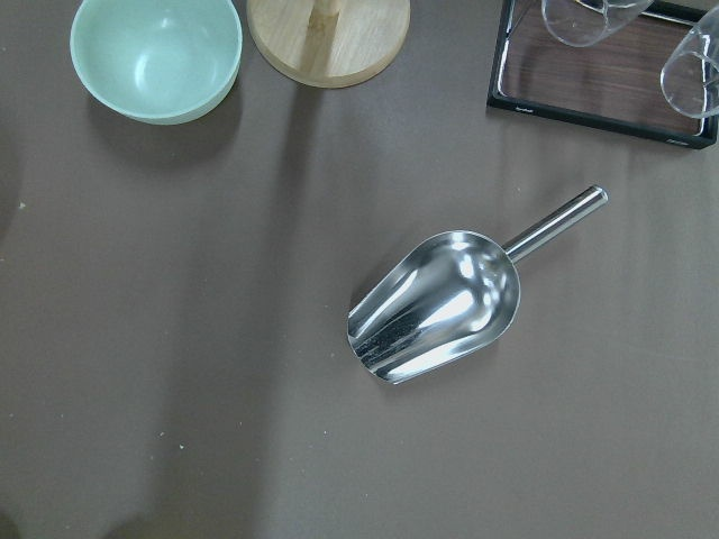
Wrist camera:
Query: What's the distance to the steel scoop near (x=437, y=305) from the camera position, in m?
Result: It's roughly 0.425 m from the lens.
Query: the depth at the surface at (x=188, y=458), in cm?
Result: I'd estimate 42.3 cm.
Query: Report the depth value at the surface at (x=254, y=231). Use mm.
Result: The depth is 451 mm.
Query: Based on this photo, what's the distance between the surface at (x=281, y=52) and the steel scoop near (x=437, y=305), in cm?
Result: It's about 26.5 cm.
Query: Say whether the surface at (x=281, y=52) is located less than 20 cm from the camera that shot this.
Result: No.
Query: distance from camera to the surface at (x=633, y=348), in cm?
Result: Roughly 45.6 cm from the viewpoint.
